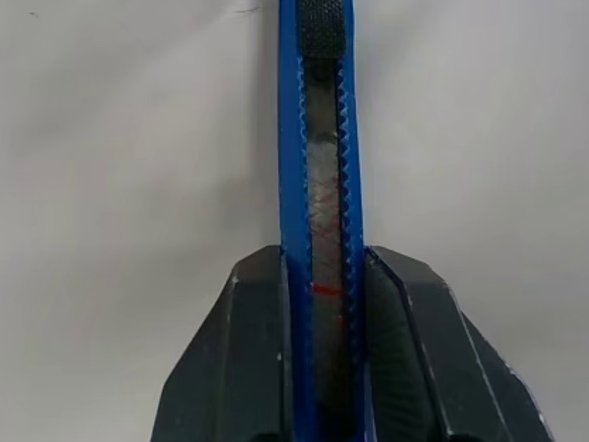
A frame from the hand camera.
How far apart, point to point, are the cutter near (319, 171) and point (343, 441) in centimetres? Reply in plain English.
Answer: approx 4.5 cm
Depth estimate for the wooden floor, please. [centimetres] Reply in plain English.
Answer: I can't spot any wooden floor.
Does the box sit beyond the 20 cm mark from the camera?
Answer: I don't see any box in this image.
